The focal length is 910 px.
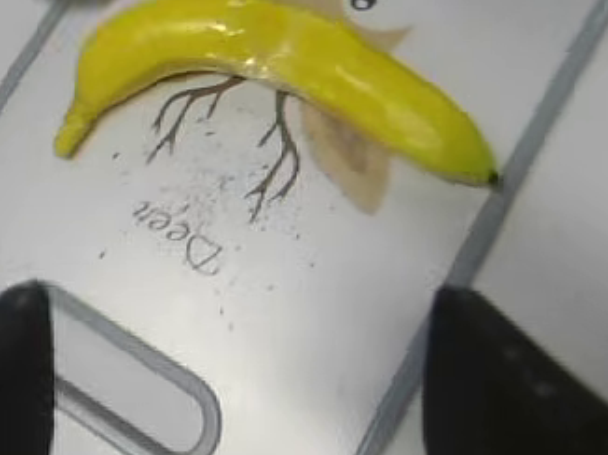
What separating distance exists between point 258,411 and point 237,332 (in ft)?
0.10

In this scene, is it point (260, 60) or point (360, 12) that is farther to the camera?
point (360, 12)

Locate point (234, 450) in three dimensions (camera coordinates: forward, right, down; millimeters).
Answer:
(379, -28, 88)

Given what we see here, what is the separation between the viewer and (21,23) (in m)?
0.41

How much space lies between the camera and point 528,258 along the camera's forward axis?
382mm

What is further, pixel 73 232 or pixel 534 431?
pixel 73 232

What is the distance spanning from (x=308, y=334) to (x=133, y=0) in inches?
6.62

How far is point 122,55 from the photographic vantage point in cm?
37.2

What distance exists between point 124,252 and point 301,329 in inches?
3.22

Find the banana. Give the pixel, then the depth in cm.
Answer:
(273,68), 36.5 cm

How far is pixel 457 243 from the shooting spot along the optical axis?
380mm

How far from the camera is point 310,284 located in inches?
15.05

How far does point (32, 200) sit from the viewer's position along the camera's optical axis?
39.8cm

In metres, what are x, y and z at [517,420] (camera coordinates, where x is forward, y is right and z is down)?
(0.110, 0.024, 0.021)

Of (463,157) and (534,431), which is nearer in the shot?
(534,431)

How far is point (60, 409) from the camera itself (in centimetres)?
38.8

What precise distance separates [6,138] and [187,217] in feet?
0.30

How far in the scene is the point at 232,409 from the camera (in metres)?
0.38
